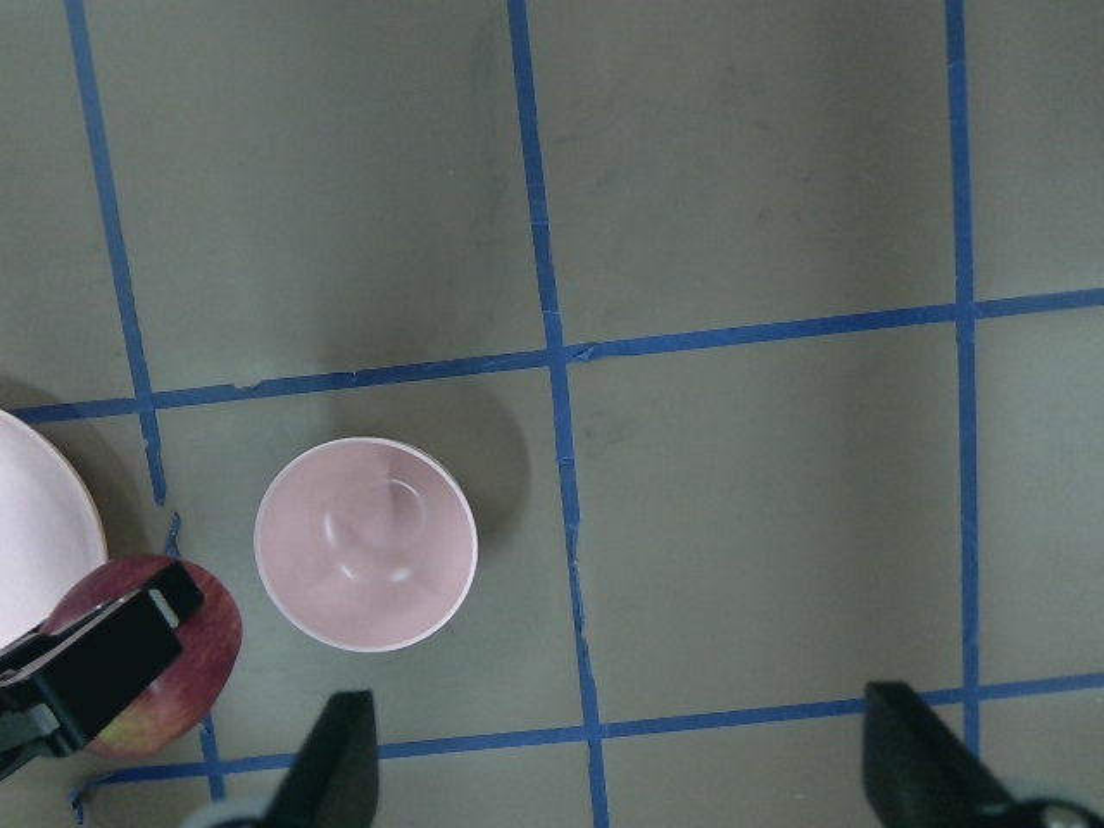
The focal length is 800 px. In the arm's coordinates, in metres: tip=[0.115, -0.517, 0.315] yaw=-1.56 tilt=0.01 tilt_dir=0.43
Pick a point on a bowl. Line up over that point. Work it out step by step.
Bowl: at (366, 544)
Going straight down, the gripper lands at: (582, 463)
Gap right in the picture ≈ -0.131 m
Gap up in the picture ≈ -0.048 m
Picture right, in the arm's axes = (cos(yaw), sin(yaw)) = (cos(-1.56), sin(-1.56)) = (0.011, -1.000)
Picture up, in the arm's axes = (-sin(yaw), cos(yaw)) = (1.000, 0.011)
Move = gap right * picture right + gap up * picture up = -0.131 * (0.011, -1.000) + (-0.048) * (1.000, 0.011) = (-0.049, 0.130) m
New position = tip + move = (0.115, -0.517) + (-0.049, 0.130) = (0.066, -0.387) m
Length of the move = sqrt((-0.049)^2 + 0.130^2) = 0.139 m
Lined up already (within 0.02 m)? 0.139 >= 0.02, so no
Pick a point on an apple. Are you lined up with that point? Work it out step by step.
Apple: at (181, 694)
Going straight down, the gripper lands at: (582, 463)
Gap right in the picture ≈ -0.171 m
Gap up in the picture ≈ -0.070 m
Picture right, in the arm's axes = (cos(yaw), sin(yaw)) = (cos(-1.56), sin(-1.56)) = (0.011, -1.000)
Picture up, in the arm's axes = (-sin(yaw), cos(yaw)) = (1.000, 0.011)
Move = gap right * picture right + gap up * picture up = -0.171 * (0.011, -1.000) + (-0.070) * (1.000, 0.011) = (-0.072, 0.170) m
New position = tip + move = (0.115, -0.517) + (-0.072, 0.170) = (0.043, -0.347) m
Length of the move = sqrt((-0.072)^2 + 0.170^2) = 0.185 m
Lined up (within 0.02 m)? 0.185 >= 0.02, so no
